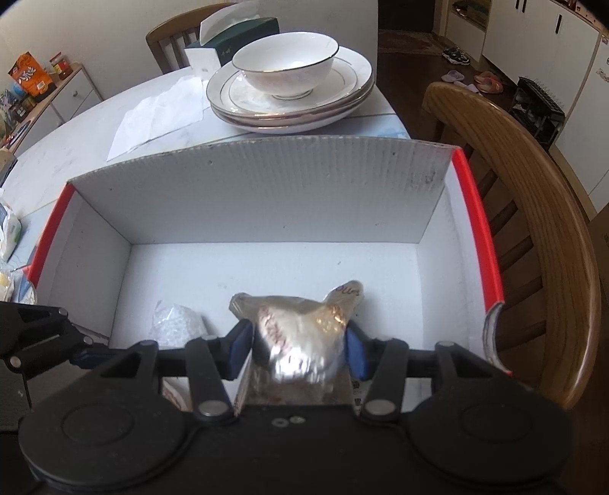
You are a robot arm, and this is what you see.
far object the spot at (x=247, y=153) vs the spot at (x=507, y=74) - The spot at (x=507, y=74)
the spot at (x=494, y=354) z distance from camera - 9.2 cm
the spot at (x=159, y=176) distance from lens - 17.0 cm
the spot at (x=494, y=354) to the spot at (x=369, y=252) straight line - 14.2 cm
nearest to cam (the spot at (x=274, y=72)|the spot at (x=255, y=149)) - The spot at (x=255, y=149)
